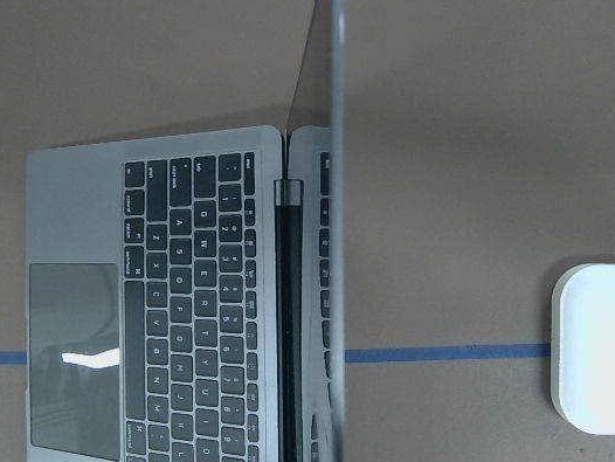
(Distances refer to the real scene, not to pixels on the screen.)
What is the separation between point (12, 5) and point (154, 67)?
120 mm

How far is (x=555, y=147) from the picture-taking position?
0.394 meters

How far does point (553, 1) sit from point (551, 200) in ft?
0.470

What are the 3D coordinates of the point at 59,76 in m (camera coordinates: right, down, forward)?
(-0.186, -0.116, 0.404)

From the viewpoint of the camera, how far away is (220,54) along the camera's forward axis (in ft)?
1.315

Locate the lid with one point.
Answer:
[332, 190]

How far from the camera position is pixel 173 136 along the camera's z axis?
0.395 metres

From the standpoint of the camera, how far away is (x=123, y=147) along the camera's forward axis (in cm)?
39.5

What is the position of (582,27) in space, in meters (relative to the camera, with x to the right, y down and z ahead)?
(0.197, -0.146, 0.395)

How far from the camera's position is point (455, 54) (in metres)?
0.397

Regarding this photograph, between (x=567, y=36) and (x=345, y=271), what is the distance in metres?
0.232

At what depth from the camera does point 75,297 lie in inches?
15.50

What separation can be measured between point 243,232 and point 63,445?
205mm

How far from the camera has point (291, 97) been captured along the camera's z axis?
15.71 inches

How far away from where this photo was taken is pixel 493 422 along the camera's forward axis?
1.286 feet
